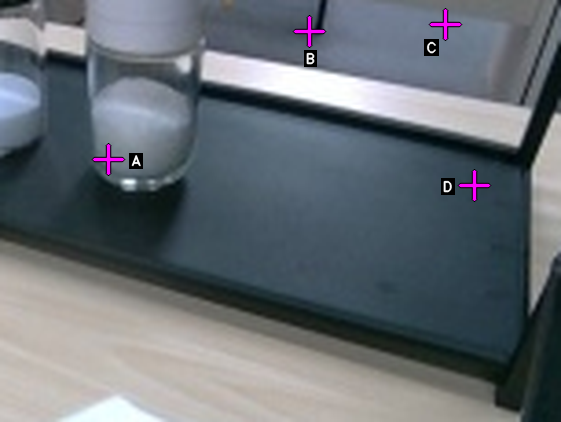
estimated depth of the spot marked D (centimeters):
48
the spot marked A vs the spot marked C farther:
spot marked C
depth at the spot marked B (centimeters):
248
